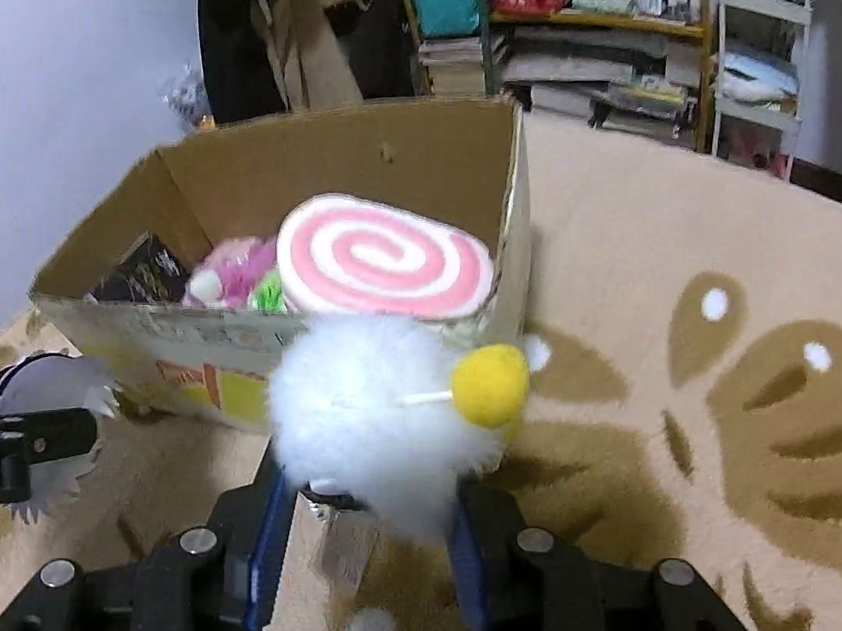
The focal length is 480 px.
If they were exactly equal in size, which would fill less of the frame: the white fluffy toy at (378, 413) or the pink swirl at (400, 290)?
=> the pink swirl
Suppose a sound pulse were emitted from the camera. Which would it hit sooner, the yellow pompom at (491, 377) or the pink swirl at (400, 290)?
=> the yellow pompom
